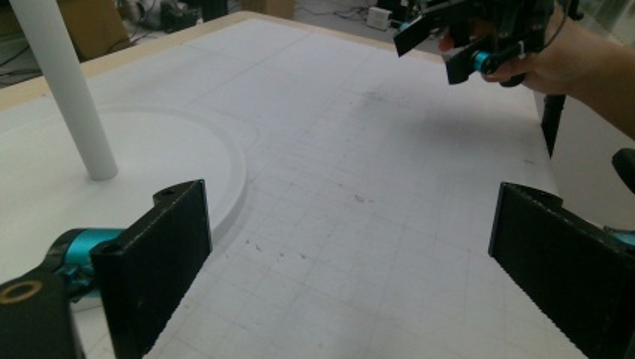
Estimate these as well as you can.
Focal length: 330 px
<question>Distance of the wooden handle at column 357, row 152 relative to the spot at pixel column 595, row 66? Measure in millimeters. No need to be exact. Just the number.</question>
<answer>not visible</answer>
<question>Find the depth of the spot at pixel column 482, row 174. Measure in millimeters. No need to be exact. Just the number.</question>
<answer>308</answer>
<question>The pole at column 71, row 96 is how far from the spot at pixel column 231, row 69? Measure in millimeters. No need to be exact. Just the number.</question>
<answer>261</answer>
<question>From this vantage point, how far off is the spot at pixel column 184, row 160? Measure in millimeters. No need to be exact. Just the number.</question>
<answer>260</answer>
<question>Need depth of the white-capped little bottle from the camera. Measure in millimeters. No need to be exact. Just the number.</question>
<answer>white-capped little bottle not found</answer>
